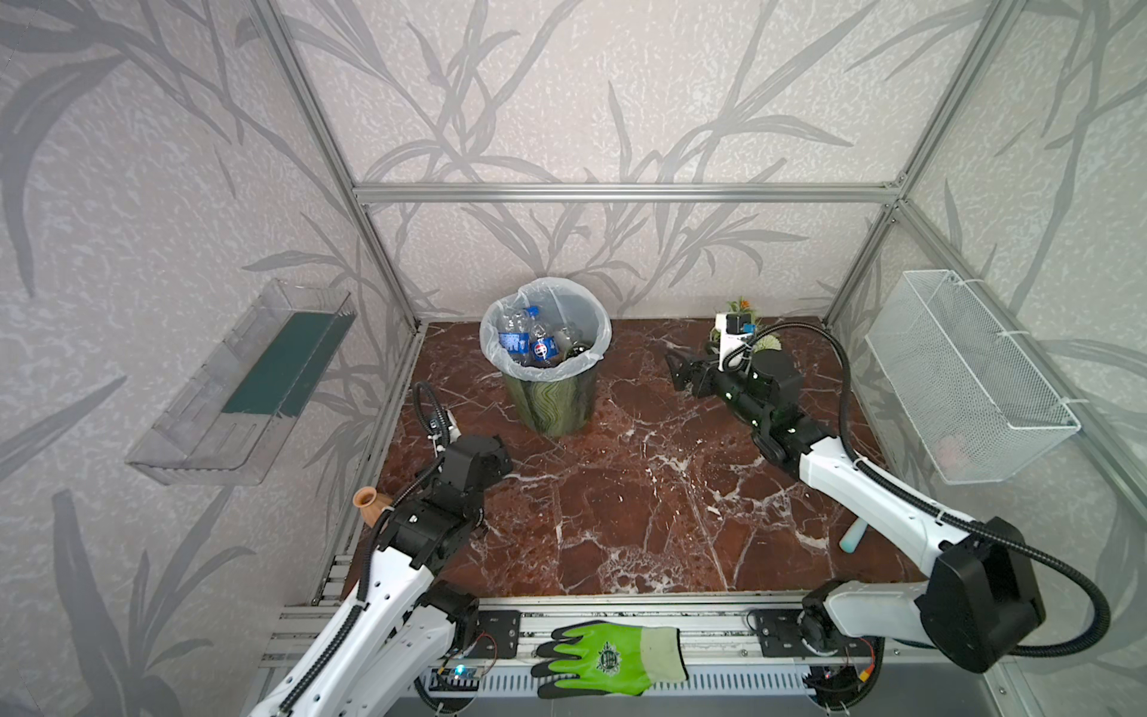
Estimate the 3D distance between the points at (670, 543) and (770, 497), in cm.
23.4
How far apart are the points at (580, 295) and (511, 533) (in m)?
0.49
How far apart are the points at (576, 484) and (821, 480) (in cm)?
51.0
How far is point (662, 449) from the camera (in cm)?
98.2
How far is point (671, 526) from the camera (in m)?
0.87
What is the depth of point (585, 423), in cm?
101.6
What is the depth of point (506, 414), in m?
1.04
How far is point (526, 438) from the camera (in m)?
1.00
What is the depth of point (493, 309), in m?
0.90
